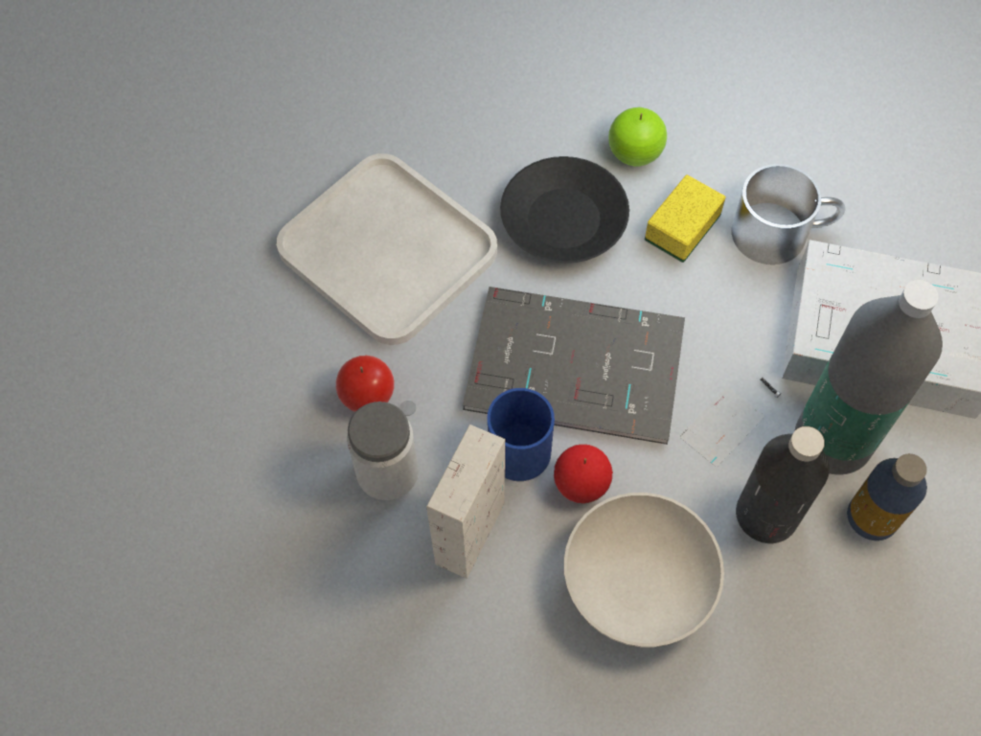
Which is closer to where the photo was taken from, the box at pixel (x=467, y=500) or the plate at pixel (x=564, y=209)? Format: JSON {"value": "box"}
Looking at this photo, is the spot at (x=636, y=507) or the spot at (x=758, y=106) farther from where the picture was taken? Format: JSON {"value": "spot at (x=758, y=106)"}
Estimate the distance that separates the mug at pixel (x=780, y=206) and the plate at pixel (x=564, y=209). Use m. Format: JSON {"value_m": 0.27}
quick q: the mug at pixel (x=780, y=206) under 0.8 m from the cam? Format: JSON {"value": false}
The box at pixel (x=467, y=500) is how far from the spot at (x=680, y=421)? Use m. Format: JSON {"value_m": 0.33}
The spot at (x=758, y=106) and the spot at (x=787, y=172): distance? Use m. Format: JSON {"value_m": 0.17}
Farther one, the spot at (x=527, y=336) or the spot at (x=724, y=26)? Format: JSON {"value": "spot at (x=724, y=26)"}
